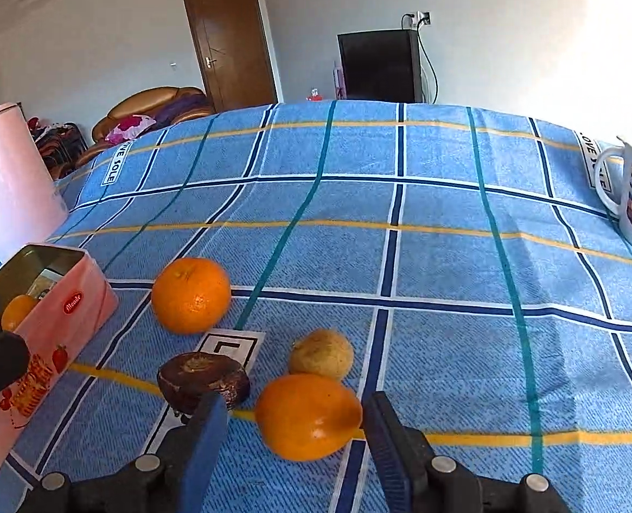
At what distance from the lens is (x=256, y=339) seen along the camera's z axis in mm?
171

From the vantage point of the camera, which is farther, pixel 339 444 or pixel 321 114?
pixel 321 114

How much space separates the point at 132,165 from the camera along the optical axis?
404 mm

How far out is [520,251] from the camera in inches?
8.00

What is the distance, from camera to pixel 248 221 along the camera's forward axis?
27.6 cm

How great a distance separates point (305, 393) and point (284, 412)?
0.010 m

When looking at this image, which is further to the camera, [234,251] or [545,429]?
[234,251]

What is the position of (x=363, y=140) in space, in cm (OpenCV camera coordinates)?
(5.0, -12.2, 33.3)

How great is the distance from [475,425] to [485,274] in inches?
4.06

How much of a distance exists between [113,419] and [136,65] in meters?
4.361

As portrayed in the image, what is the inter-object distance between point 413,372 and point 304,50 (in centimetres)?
343.1

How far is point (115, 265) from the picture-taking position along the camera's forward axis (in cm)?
25.3

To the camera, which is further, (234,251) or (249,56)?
(249,56)

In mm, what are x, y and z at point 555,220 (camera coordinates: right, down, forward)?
(213, -41, 240)

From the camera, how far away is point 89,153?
2780mm

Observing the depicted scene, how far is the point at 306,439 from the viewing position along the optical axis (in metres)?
0.103

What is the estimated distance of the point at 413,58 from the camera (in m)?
1.255
